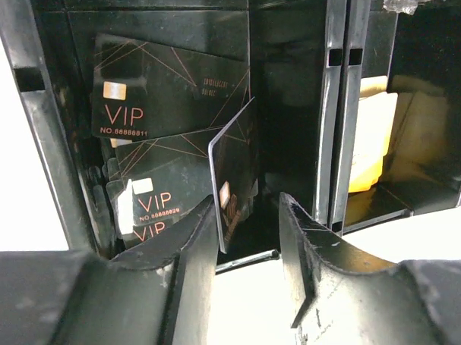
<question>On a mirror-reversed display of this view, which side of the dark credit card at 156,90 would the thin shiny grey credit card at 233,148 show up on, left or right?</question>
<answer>left</answer>
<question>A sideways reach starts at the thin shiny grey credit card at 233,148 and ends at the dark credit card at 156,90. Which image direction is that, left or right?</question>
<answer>left</answer>
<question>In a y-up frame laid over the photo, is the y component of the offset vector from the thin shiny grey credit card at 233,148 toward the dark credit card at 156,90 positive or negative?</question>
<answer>positive</answer>
